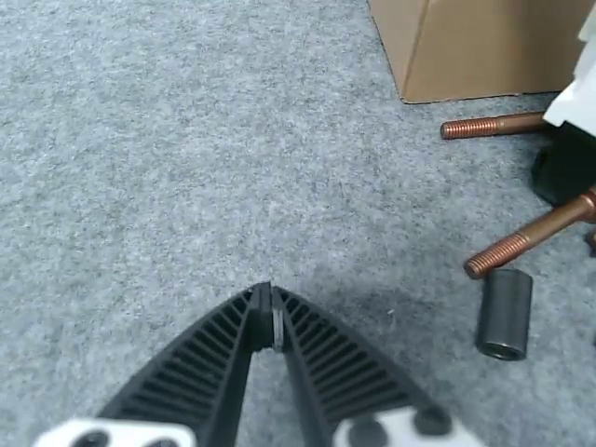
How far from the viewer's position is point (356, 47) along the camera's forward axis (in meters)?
0.269

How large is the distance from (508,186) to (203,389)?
7.37 inches

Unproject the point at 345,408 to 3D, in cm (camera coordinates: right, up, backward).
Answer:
(0.9, -3.5, -8.0)

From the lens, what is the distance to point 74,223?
0.678 ft

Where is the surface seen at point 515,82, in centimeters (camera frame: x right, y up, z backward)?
(12.2, 7.9, -23.6)

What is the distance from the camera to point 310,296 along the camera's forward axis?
0.613ft

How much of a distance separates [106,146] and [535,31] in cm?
22.8

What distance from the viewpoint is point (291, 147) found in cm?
22.9

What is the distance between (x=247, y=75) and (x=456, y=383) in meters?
0.202

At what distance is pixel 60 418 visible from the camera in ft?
0.538

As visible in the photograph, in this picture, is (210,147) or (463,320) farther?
(210,147)

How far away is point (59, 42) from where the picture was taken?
0.276 m

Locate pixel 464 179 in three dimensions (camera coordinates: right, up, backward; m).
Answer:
(0.086, 0.023, -0.217)

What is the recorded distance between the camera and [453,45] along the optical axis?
8.27 inches

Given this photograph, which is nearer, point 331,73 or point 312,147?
point 312,147

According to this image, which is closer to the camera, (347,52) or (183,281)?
(183,281)

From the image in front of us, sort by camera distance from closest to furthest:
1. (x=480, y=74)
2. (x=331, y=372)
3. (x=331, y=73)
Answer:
(x=331, y=372) → (x=480, y=74) → (x=331, y=73)

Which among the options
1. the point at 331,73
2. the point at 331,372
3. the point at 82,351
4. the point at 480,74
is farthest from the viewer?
the point at 331,73

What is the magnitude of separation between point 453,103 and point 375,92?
45 mm

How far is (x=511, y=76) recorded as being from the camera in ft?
0.760

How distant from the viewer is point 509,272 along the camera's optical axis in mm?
175

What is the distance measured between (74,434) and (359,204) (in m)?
0.162

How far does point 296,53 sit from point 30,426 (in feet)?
0.781
